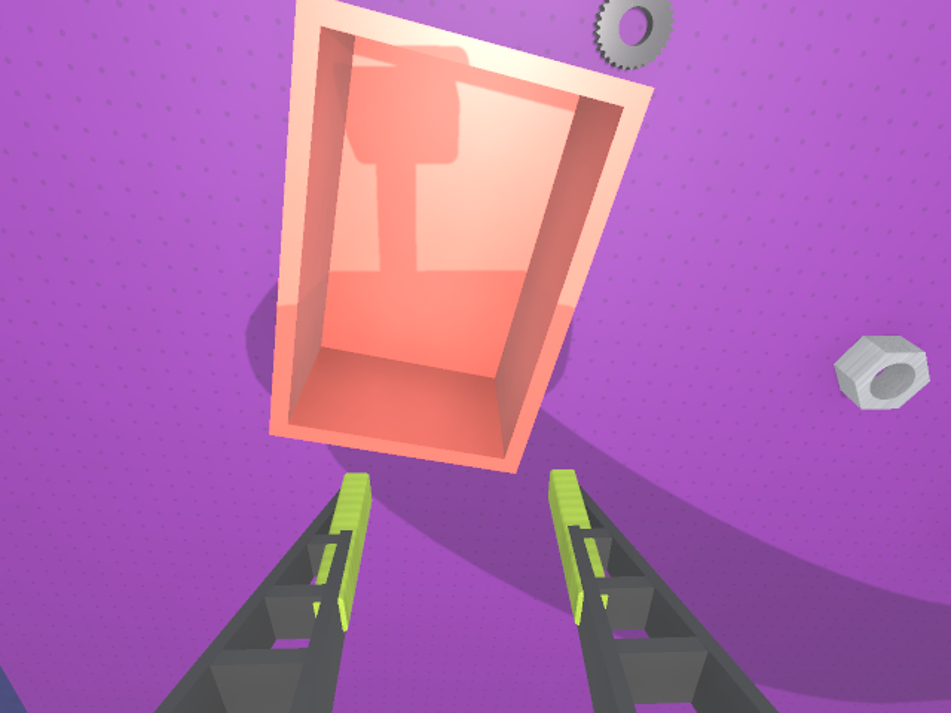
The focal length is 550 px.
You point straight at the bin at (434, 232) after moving 1 cm left and 0 cm up.
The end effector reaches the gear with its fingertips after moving 8 cm right, 9 cm up and 18 cm forward.
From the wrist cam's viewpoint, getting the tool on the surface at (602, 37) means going up.
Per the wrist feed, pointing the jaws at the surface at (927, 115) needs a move up.
